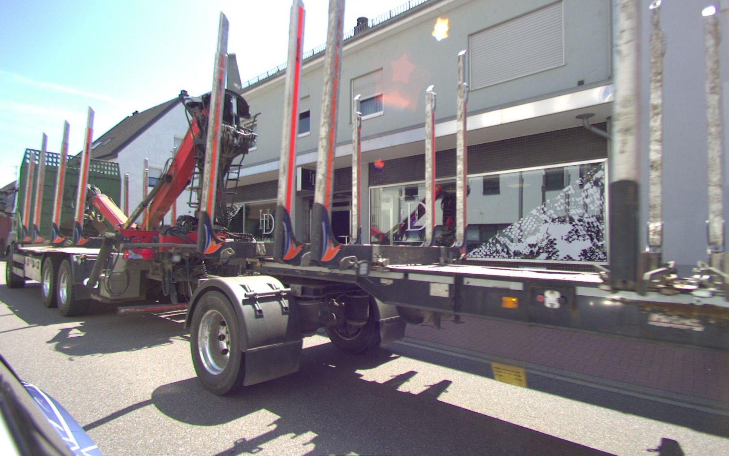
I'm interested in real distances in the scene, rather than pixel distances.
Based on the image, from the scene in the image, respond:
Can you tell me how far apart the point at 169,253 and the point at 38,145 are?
8.18 metres

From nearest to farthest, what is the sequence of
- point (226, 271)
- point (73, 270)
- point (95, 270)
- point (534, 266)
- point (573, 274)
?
1. point (573, 274)
2. point (534, 266)
3. point (226, 271)
4. point (95, 270)
5. point (73, 270)

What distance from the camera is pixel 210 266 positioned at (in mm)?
5493

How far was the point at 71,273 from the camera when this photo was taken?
6680 mm

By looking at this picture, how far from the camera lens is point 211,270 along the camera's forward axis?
5.78 m

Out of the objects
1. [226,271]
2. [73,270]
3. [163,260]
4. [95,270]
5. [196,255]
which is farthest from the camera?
[73,270]

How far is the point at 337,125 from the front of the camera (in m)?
2.59

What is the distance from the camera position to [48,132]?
27.9 feet

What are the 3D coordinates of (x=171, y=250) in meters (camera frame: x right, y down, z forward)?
(-2.56, 0.32, 5.16)

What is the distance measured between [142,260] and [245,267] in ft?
5.27

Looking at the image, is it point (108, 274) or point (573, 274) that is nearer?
point (573, 274)

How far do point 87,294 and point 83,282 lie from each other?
261 mm

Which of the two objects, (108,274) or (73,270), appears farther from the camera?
(73,270)

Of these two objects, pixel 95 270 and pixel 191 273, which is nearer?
pixel 191 273

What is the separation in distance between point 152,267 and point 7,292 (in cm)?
757

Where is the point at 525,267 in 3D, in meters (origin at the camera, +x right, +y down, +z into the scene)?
(1.27, 0.30, 2.89)

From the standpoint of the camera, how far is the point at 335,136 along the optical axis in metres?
2.60

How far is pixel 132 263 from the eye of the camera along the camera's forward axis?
561 cm

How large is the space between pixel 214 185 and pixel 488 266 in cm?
490

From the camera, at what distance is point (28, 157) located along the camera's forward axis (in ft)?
32.9

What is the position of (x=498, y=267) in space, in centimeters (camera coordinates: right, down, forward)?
(106, 30, 287)

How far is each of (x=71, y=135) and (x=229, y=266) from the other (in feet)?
14.5

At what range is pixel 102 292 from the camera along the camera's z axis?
249 inches
